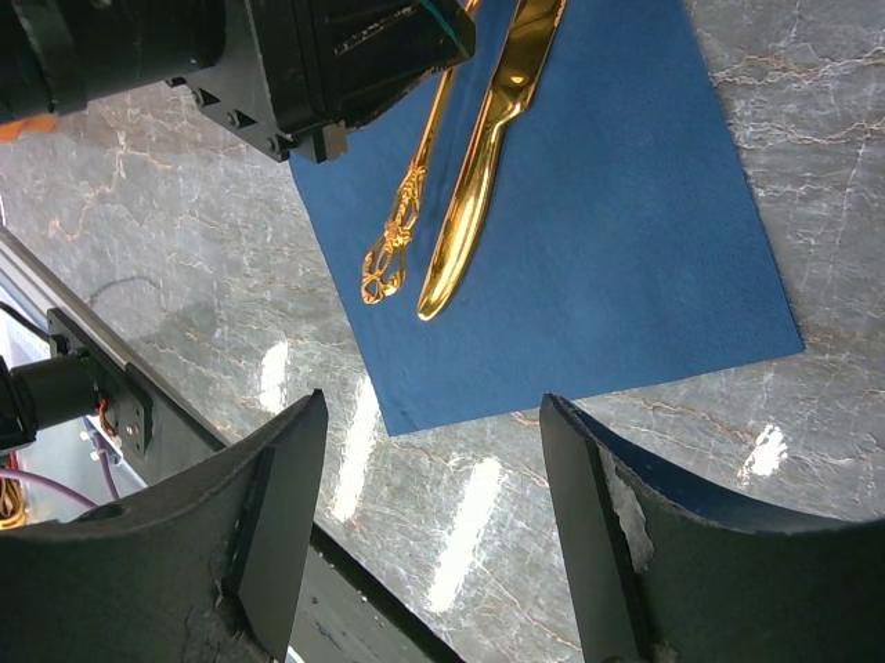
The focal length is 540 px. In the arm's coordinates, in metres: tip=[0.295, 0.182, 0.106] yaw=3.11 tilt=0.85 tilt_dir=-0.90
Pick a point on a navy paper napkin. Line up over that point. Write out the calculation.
Navy paper napkin: at (622, 272)
Going straight down, the gripper lands at: (570, 336)
Error right in the image ≈ 0.020 m
Error up in the image ≈ 0.028 m
Image right, in the arm's axes = (cos(yaw), sin(yaw)) = (cos(3.11), sin(3.11)) = (-1.000, 0.032)
Image up, in the arm's axes = (-sin(yaw), cos(yaw)) = (-0.032, -1.000)
Move = error right × image right + error up × image up = 0.020 × (-1.000, 0.032) + 0.028 × (-0.032, -1.000) = (-0.021, -0.027) m
Target = tip + move = (0.295, 0.182) + (-0.021, -0.027) = (0.274, 0.155) m
Length of the move = √((-0.021)² + (-0.027)²) = 0.034 m
Lined up already (within 0.02 m)? 0.034 ≥ 0.02, so no
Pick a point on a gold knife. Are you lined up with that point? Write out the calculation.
Gold knife: at (533, 26)
Going straight down, the gripper lands at: (570, 336)
Error right in the image ≈ -0.018 m
Error up in the image ≈ 0.116 m
Image right, in the arm's axes = (cos(yaw), sin(yaw)) = (cos(3.11), sin(3.11)) = (-1.000, 0.032)
Image up, in the arm's axes = (-sin(yaw), cos(yaw)) = (-0.032, -1.000)
Move = error right × image right + error up × image up = -0.018 × (-1.000, 0.032) + 0.116 × (-0.032, -1.000) = (0.014, -0.117) m
Target = tip + move = (0.295, 0.182) + (0.014, -0.117) = (0.309, 0.065) m
Length of the move = √(0.014² + (-0.117)²) = 0.118 m
Lined up (within 0.02 m)? 0.118 ≥ 0.02, so no
